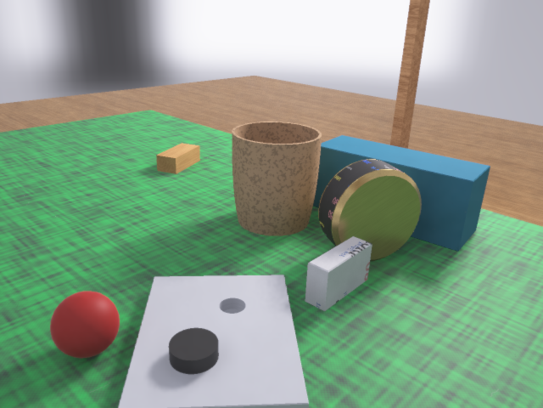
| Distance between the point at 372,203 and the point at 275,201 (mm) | 92 |
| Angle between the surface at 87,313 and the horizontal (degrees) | 38 |
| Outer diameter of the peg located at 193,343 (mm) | 29 |
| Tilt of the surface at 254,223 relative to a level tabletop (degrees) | 80 |
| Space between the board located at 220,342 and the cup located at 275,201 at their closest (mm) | 86 |
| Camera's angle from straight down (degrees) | 67 |
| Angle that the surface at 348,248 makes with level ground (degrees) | 0 |
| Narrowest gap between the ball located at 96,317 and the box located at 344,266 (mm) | 132 |
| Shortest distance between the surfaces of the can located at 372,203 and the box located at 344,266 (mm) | 7 |
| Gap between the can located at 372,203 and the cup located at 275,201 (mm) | 32 |
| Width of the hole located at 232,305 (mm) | 18 |
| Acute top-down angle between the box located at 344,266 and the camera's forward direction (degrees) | 41 |
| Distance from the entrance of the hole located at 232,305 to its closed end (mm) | 9 |
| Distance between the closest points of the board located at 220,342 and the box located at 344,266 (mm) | 14 |
